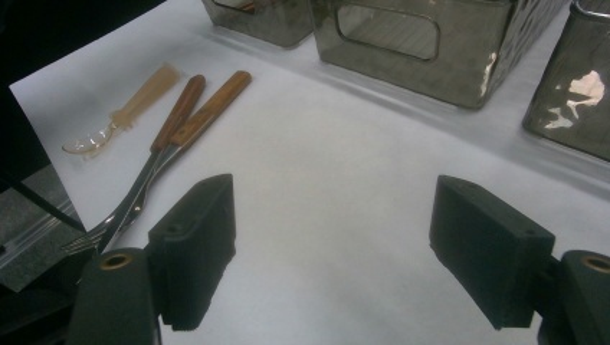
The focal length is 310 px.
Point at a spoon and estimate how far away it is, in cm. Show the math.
Pixel: (161, 81)
Opposite edges: (75, 153), (177, 71)
Size in the image = √((177 - 75)² + (153 - 71)²) = 131 px
Real size ≈ 12.5 cm
Distance = focal length × real size / size in the image = 310 × 12.5 / 131 = 29.6 cm
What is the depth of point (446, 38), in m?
0.189
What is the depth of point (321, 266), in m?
0.174
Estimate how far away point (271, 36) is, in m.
0.321
